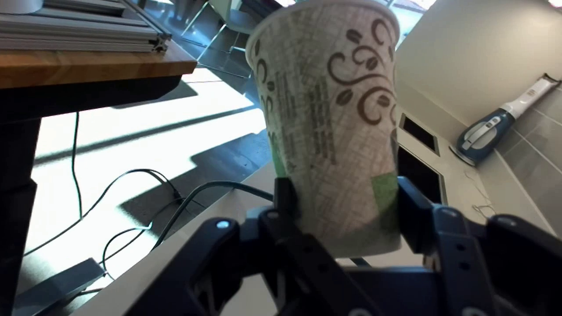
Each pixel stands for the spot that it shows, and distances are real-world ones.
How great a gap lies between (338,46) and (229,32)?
11.250ft

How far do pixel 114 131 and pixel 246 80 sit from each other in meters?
1.39

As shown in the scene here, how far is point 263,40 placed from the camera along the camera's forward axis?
0.15 meters

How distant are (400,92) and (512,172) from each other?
1.826ft

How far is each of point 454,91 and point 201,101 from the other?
142.4 centimetres

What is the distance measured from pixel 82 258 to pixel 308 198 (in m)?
1.13

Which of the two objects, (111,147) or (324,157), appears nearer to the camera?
(324,157)

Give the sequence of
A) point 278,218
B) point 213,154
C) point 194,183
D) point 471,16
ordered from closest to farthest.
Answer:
point 278,218, point 471,16, point 194,183, point 213,154

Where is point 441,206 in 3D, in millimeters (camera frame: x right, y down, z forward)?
(63, 19, 129)

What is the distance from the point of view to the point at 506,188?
1014 mm

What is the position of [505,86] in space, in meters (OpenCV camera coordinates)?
(0.857, -0.287, 1.245)

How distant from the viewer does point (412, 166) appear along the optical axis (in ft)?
2.91

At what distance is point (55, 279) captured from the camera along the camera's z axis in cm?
88.9

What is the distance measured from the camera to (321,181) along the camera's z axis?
143 mm

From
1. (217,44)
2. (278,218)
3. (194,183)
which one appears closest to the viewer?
(278,218)

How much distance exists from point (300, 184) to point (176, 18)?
10.452ft

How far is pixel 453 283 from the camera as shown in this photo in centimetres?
7.9

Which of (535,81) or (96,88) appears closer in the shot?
(96,88)

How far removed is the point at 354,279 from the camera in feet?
0.30

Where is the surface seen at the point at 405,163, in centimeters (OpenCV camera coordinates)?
(33.7, 0.7, 88.8)

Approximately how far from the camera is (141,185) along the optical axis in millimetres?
1336

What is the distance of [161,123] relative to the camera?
168.2 centimetres

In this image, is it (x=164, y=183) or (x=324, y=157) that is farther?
(x=164, y=183)
